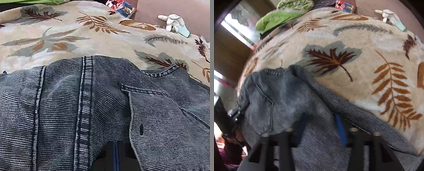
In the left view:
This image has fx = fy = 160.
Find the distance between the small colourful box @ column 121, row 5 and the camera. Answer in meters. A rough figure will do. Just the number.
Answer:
0.59
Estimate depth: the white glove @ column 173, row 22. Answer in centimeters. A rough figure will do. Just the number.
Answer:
61
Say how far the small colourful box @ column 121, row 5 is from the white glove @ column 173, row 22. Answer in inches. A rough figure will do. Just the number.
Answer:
9
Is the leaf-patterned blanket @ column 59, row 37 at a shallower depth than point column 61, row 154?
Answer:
Nope
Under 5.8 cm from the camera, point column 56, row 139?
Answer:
Nope
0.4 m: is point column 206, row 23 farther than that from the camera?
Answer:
Yep
